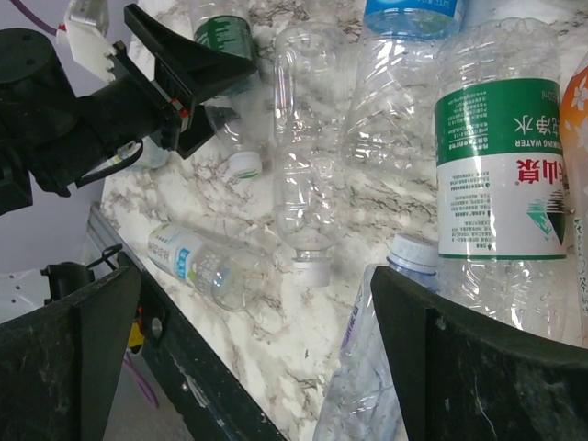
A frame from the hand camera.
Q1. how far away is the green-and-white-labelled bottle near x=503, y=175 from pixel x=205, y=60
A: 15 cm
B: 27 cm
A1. B

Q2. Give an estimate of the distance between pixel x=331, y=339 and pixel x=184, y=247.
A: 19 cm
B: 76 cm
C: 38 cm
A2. A

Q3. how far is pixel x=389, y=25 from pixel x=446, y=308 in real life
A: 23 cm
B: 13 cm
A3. A

